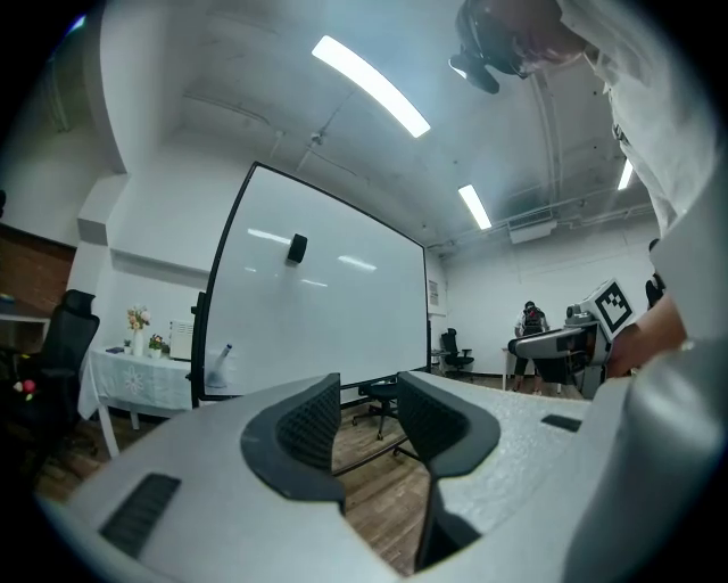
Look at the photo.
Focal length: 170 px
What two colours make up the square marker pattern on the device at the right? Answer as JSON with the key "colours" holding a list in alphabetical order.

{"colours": ["black", "white"]}

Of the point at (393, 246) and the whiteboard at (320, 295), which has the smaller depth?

the whiteboard at (320, 295)

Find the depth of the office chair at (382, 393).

1.61 meters

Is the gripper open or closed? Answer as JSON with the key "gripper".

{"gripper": "open"}

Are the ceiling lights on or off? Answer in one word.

On

